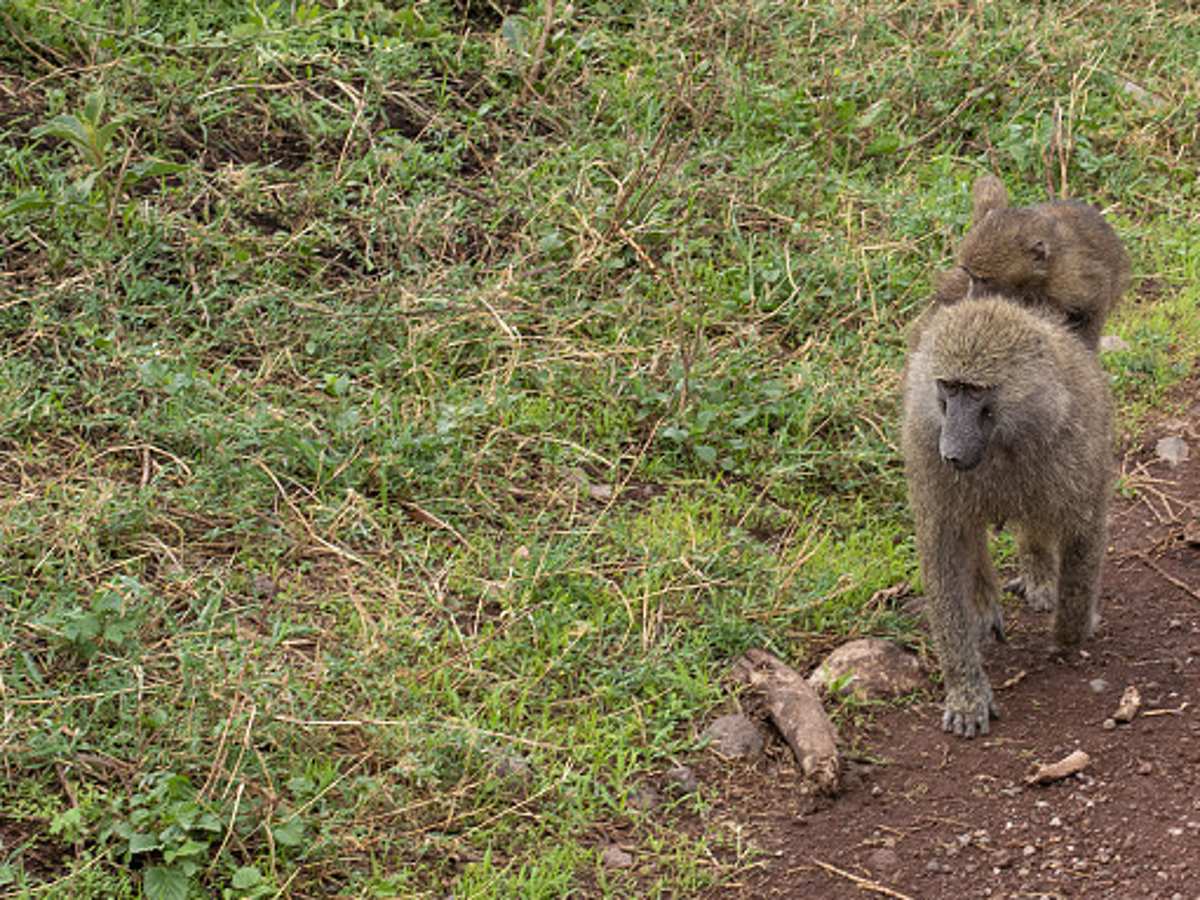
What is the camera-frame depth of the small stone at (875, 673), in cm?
494.5
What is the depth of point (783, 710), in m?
4.645
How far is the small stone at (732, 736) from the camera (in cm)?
463.3
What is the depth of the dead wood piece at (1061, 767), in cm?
459.0
